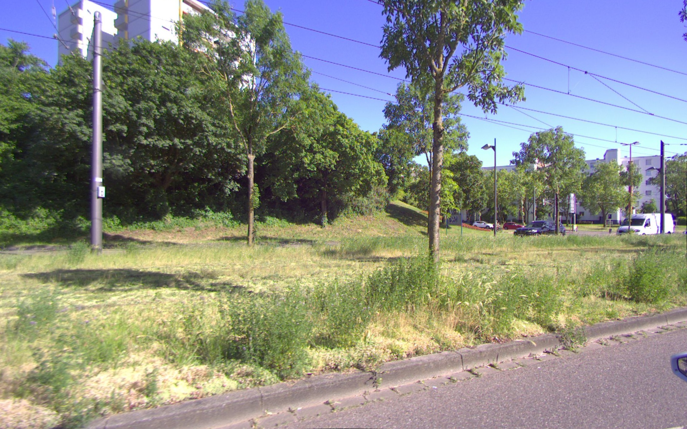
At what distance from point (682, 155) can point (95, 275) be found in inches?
1789

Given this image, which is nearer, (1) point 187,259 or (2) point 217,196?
(1) point 187,259

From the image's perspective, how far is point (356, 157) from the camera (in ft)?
106

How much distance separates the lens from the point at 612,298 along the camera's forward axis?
552 centimetres

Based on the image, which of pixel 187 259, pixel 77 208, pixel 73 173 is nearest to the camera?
pixel 187 259

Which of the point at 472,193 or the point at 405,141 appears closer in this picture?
the point at 405,141

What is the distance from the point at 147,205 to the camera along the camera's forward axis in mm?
25745

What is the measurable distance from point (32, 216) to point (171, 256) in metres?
17.1

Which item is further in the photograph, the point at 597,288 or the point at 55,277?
the point at 55,277

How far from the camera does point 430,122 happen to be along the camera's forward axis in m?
4.79

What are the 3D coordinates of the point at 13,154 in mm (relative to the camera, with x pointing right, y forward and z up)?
(-24423, 25822, 4380)

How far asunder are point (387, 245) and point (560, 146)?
15.6 meters

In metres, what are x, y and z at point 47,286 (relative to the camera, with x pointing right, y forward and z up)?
(-5.48, 6.46, -1.23)

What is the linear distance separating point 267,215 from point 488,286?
2580 cm

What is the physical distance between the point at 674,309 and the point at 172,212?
27.0 metres

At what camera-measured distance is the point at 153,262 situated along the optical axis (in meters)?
9.95

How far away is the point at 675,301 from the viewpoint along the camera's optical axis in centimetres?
588

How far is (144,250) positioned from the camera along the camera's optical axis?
437 inches

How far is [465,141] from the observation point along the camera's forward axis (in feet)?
65.1

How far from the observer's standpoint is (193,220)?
25938 millimetres

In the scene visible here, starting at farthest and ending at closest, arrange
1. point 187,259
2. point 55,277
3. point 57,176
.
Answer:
point 57,176
point 187,259
point 55,277

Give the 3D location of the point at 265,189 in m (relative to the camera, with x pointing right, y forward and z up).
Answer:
(-7.67, 33.61, 2.53)

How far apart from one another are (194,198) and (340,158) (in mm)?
12037
